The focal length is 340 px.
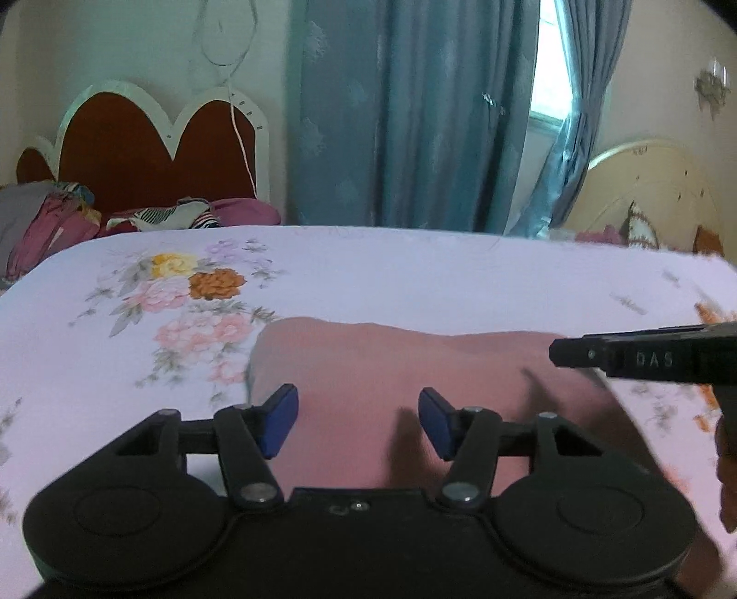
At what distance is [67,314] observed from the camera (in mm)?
289

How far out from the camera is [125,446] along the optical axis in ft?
0.236

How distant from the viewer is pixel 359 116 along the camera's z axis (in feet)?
3.359

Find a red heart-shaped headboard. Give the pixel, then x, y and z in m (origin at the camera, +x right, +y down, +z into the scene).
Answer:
[148,142], at (-0.817, -0.651, 0.999)

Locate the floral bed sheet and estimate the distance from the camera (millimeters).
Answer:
(415, 276), 412 millimeters

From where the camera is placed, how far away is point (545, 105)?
108.3cm

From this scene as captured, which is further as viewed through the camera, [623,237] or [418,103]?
[623,237]

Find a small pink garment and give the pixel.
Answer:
(369,369)

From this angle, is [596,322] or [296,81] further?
[296,81]

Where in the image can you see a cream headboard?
(654, 193)

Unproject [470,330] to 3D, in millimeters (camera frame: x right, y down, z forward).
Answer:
(110, 17, 337)

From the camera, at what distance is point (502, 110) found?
1.011 meters

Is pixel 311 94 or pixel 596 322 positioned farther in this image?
pixel 311 94

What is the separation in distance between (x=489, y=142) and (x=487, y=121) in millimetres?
84

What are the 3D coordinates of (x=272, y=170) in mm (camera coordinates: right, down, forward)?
(-338, -540, 1184)

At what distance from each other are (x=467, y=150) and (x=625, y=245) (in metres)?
0.936

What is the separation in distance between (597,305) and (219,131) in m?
1.234

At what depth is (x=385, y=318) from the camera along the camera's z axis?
0.343 meters

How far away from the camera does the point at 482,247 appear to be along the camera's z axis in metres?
0.495

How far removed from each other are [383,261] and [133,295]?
31.1 centimetres

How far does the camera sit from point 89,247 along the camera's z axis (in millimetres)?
419
